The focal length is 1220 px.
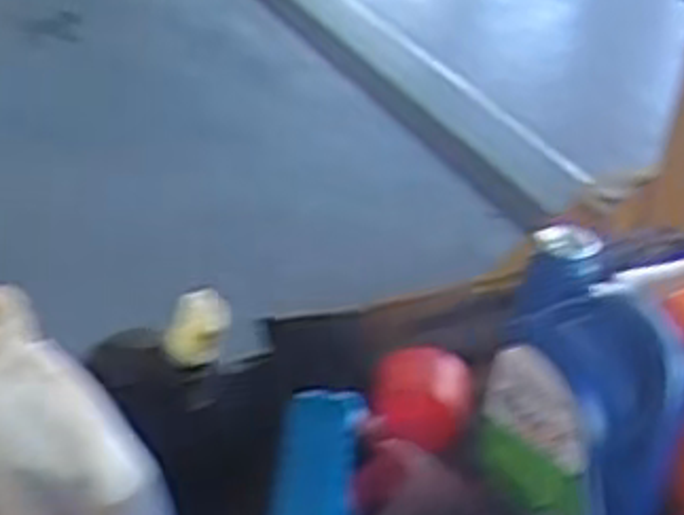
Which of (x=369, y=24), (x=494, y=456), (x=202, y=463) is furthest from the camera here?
(x=369, y=24)

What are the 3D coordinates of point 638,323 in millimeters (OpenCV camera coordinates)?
(185, 41, 769)

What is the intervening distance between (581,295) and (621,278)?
51mm

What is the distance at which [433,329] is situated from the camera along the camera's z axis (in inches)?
36.71

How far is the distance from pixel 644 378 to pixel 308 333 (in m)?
0.248

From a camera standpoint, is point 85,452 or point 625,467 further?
point 625,467

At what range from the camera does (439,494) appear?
31.70 inches

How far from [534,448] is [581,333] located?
3.59 inches

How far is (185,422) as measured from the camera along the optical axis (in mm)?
748

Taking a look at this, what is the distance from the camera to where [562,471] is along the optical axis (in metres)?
0.800

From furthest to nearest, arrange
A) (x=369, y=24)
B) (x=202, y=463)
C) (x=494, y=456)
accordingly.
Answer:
1. (x=369, y=24)
2. (x=494, y=456)
3. (x=202, y=463)

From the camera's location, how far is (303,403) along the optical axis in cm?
78.0

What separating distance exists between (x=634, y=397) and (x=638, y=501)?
0.076 m

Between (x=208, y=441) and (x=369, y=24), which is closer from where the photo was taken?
(x=208, y=441)

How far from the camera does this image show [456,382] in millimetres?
893

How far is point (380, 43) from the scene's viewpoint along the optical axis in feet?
9.182

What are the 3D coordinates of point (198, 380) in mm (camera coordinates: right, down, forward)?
(-90, 77, 764)

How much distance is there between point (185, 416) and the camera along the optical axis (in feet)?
2.470

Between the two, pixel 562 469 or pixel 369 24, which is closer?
pixel 562 469

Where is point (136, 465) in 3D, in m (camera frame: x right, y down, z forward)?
(-0.114, 0.115, 0.680)

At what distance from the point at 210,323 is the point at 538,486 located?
0.896 feet

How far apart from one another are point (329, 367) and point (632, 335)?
0.721ft

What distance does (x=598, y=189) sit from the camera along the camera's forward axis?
217.9 cm
